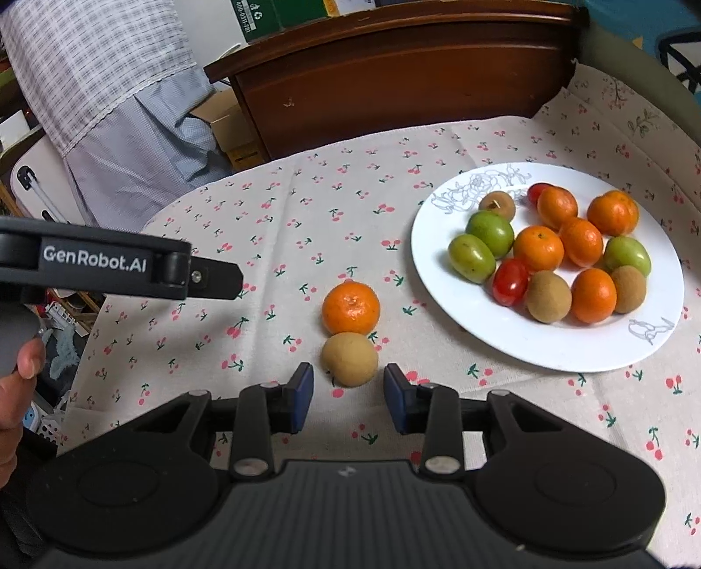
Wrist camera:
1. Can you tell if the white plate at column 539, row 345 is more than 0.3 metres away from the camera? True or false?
false
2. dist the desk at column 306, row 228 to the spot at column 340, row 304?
The distance separating the desk at column 306, row 228 and the spot at column 340, row 304 is roughly 0.119 metres.
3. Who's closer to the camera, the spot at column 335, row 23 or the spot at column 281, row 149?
From the camera's viewpoint, the closer of the spot at column 335, row 23 and the spot at column 281, row 149 is the spot at column 335, row 23.
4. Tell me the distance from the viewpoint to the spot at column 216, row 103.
From the lens, the spot at column 216, row 103 is about 0.590 metres away.
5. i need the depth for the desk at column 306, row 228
Measured from the camera, the desk at column 306, row 228 is 0.274 metres away.
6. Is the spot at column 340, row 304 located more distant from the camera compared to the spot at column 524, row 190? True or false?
false
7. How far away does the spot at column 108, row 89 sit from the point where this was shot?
The depth at the spot at column 108, row 89 is 0.385 metres.
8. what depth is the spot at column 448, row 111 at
In this image, the depth of the spot at column 448, row 111 is roughly 0.349 metres.
